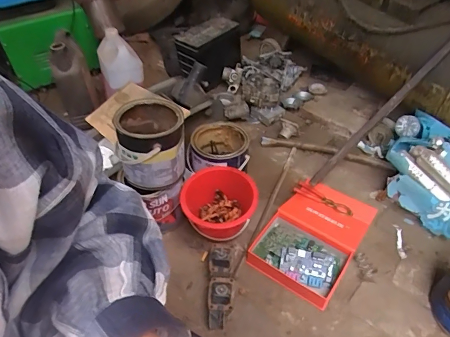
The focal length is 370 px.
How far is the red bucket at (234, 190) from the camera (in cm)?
94.0
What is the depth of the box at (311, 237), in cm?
94.8
